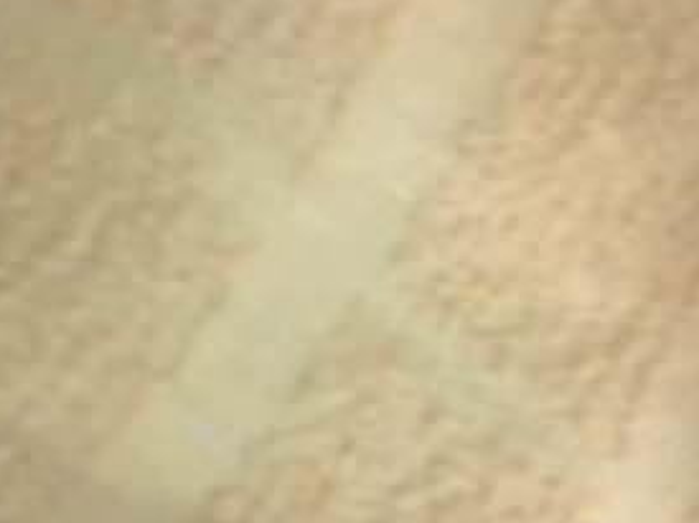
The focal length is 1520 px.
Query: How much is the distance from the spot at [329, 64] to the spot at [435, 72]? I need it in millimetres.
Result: 12 mm.
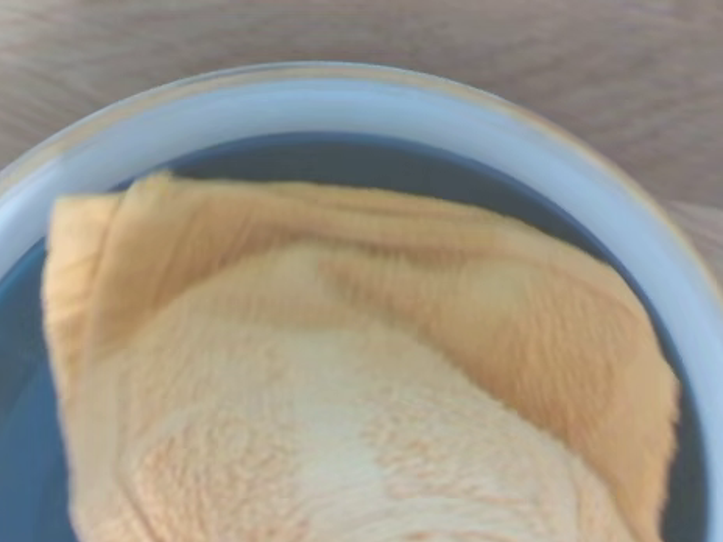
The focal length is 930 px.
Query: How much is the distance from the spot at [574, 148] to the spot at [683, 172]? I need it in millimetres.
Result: 49 mm.
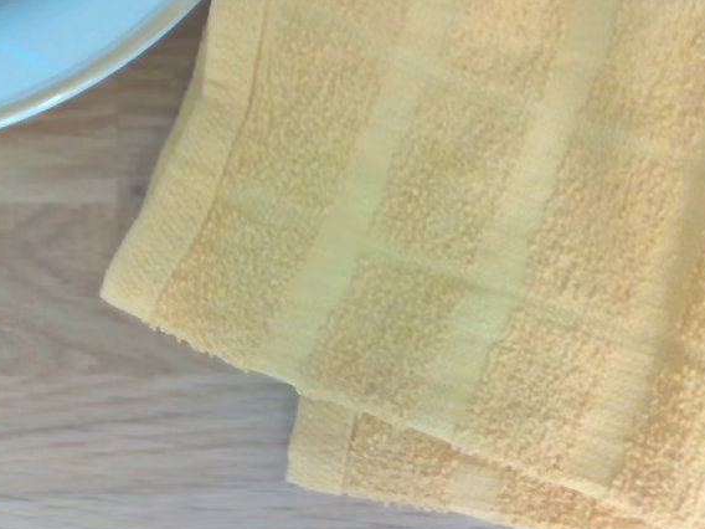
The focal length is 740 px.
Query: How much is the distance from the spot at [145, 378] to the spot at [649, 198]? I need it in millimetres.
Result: 156 mm.
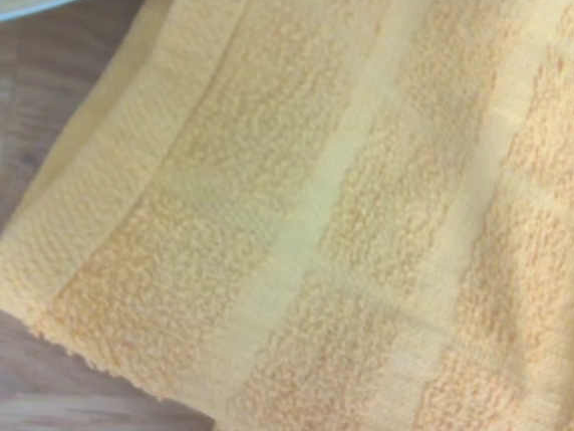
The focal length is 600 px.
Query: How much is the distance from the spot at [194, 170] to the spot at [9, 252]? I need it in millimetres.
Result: 44 mm.
